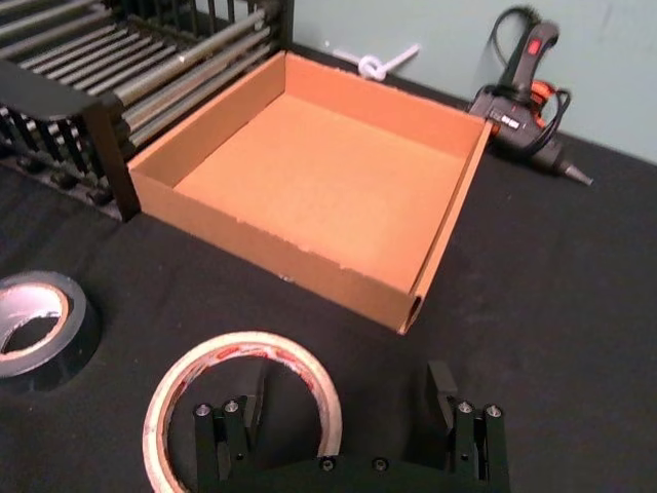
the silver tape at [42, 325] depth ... 22 centimeters.
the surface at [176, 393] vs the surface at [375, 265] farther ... The surface at [375, 265].
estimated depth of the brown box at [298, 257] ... 23 centimeters.
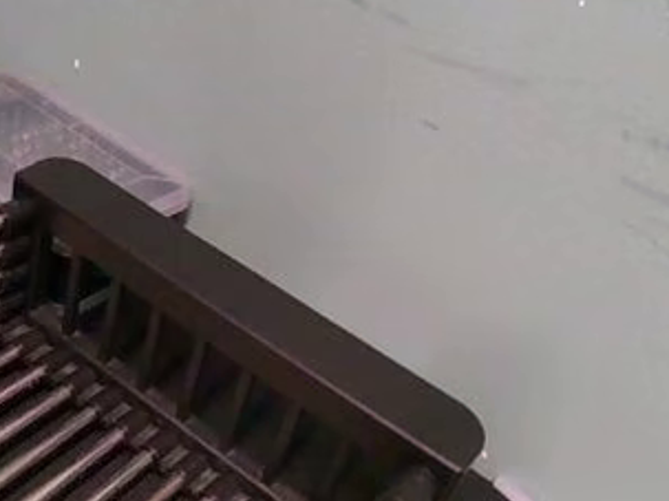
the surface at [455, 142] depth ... 37 centimeters.
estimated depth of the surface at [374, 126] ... 39 centimeters.
